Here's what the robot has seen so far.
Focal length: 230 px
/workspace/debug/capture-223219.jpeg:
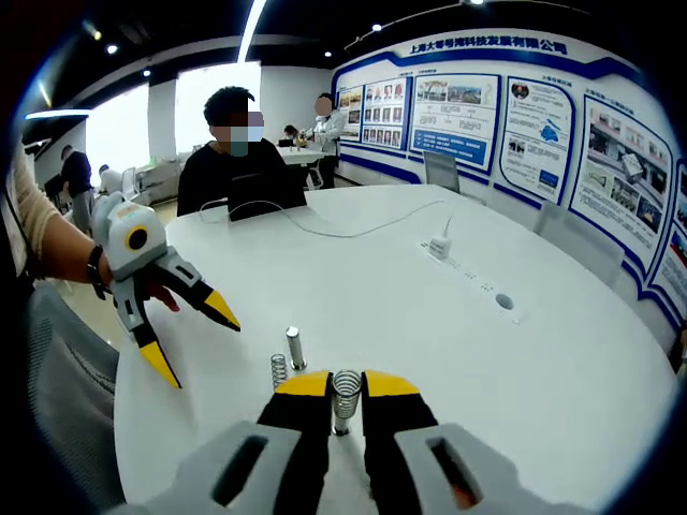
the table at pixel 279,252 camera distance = 16 in
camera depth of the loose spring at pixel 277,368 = 9 in
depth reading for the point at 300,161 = 77 in
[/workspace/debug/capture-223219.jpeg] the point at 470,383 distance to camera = 8 in
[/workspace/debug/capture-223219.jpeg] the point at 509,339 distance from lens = 10 in
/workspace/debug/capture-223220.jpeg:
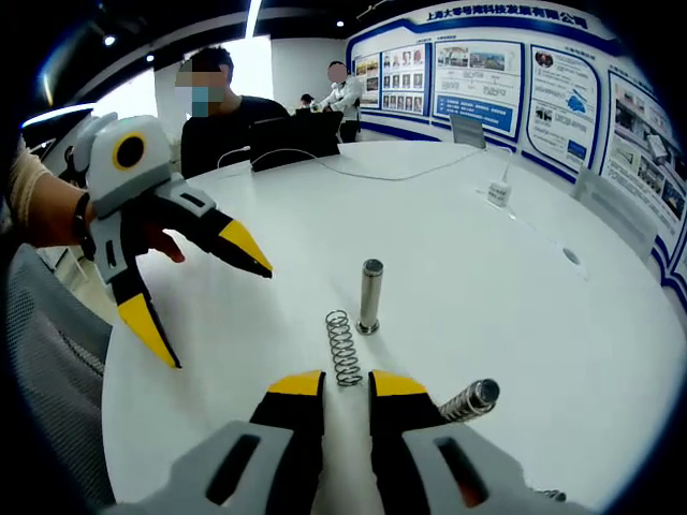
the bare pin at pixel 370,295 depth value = 5 in
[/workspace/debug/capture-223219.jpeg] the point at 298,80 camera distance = 132 in
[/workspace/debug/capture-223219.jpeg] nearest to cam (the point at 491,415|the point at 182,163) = the point at 491,415
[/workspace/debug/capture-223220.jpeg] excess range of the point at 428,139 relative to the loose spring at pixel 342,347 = 90 in
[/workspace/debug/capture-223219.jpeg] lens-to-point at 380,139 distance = 118 in
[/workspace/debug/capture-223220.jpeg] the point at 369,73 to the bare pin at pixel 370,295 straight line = 169 in
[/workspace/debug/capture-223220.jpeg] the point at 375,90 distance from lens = 114 in
